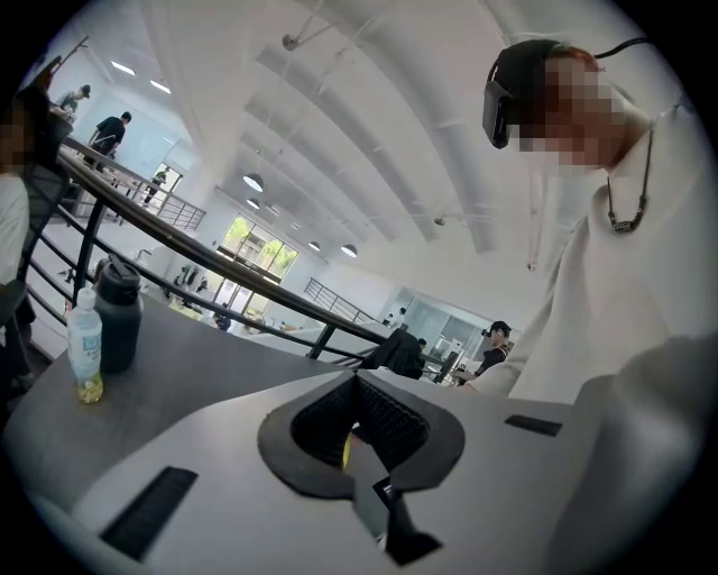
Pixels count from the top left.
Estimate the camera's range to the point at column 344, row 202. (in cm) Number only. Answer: 433.2
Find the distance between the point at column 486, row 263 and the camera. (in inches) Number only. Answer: 119.8
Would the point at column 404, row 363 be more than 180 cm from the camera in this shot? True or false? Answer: false
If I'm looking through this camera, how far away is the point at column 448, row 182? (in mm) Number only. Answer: 2175
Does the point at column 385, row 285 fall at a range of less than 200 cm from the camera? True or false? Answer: false
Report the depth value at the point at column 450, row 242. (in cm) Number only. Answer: 364.3
